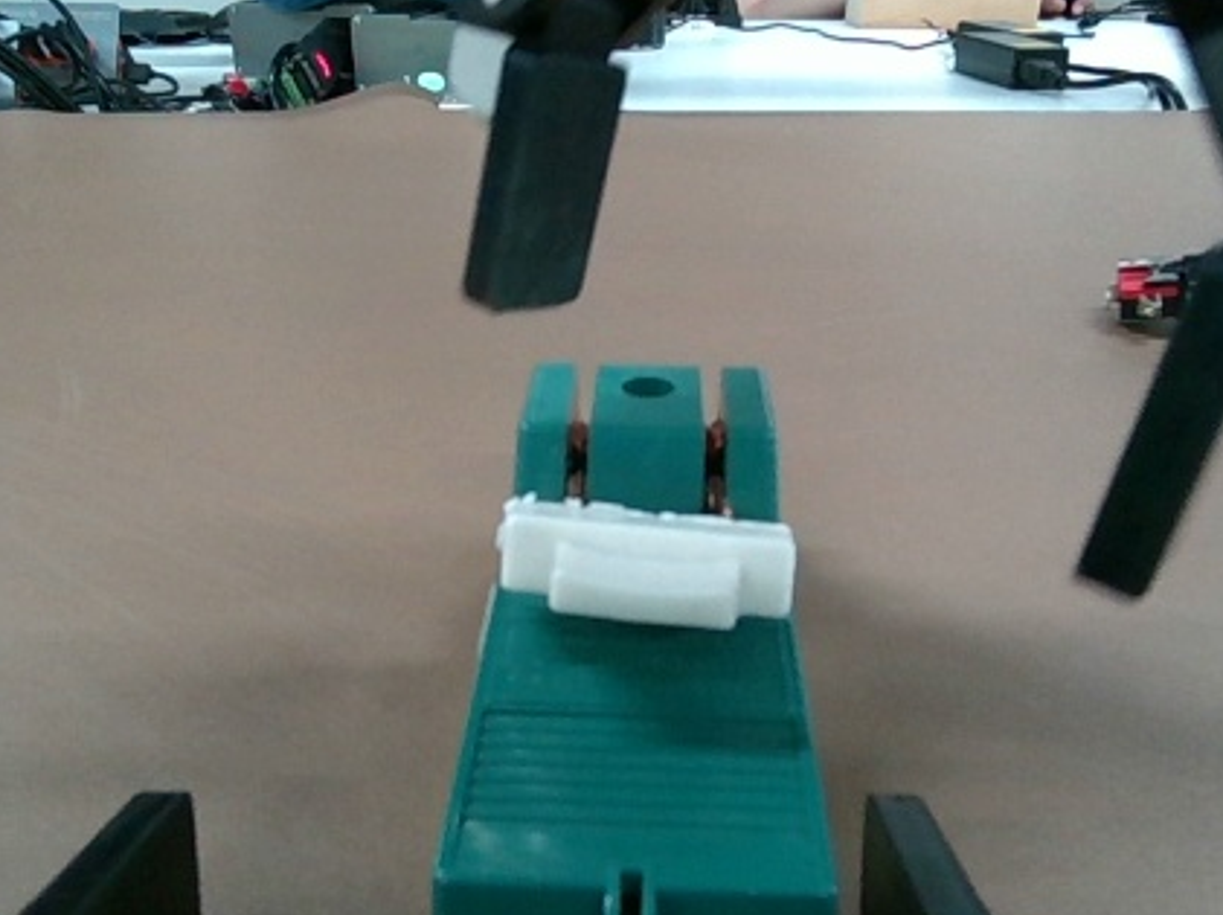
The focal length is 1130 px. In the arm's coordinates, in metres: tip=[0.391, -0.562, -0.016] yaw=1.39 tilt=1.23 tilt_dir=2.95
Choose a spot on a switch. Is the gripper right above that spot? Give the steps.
Switch: pixel (640, 742)
Spot straight below the gripper: (534, 859)
Error right in the picture ~ 0.015 m
Error up in the picture ~ -0.016 m, ignoring height (the point only appears above the landing spot because of the viewpoint)
Picture right, in the arm's axes = (cos(yaw), sin(yaw)) = (cos(1.39), sin(1.39)) = (0.180, 0.984)
Picture up, in the arm's axes = (-sin(yaw), cos(yaw)) = (-0.984, 0.180)
Move = error right * picture right + error up * picture up = 0.015 * (0.180, 0.984) + (-0.016) * (-0.984, 0.180) = (0.018, 0.012) m
New position = tip + move = (0.391, -0.562) + (0.018, 0.012) = (0.409, -0.550) m
Length of the move = sqrt(0.018**2 + 0.012**2) = 0.022 m
Lined up (within 0.02 m)? 0.022 >= 0.02, so no
